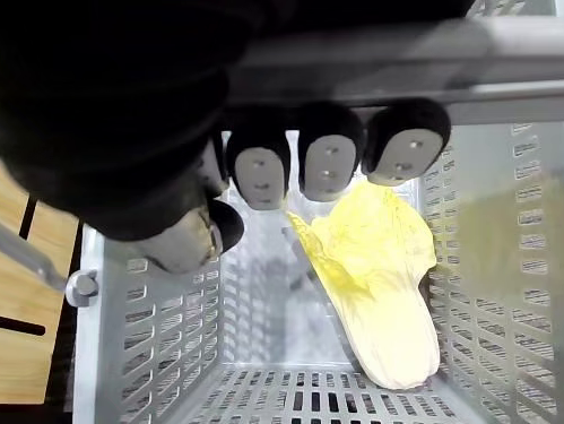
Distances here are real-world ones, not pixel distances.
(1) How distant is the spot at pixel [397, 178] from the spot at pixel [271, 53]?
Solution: About 4.9 cm apart.
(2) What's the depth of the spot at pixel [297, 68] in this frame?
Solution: Depth: 7.1 cm.
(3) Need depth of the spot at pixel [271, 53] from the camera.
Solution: It's 7.0 cm away.
